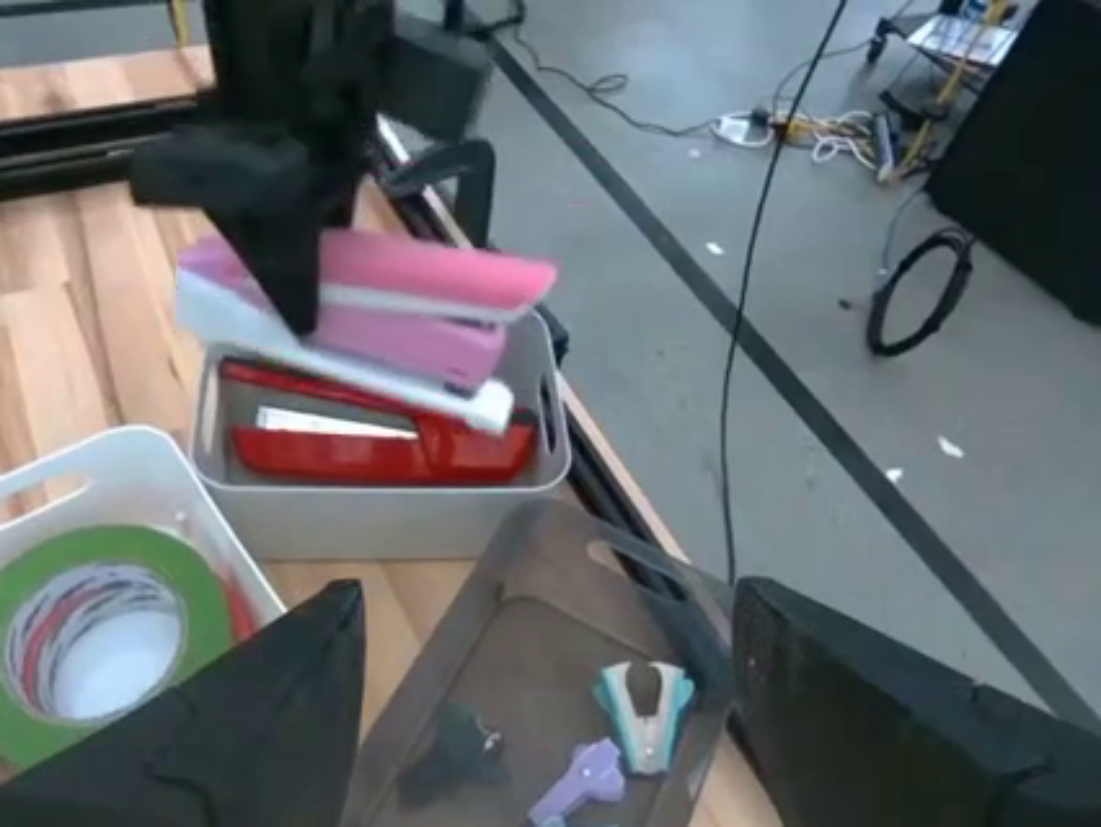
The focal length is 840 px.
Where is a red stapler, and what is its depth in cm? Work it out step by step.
Position in the image: (311, 448)
Edge pixels: (257, 417), (524, 464)
Size in the image = √((524 − 257)² + (464 − 417)²) = 271 px
True size ≈ 15.7 cm
Distance from the camera = focal length × true size ÷ size in the image = 840 × 15.7 ÷ 271 = 48.7 cm
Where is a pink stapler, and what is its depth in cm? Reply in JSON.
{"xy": [419, 298], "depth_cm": 36.8}
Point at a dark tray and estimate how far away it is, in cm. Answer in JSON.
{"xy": [551, 618], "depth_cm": 47.1}
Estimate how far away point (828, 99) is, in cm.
257.8
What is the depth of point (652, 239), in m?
2.077
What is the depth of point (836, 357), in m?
1.895
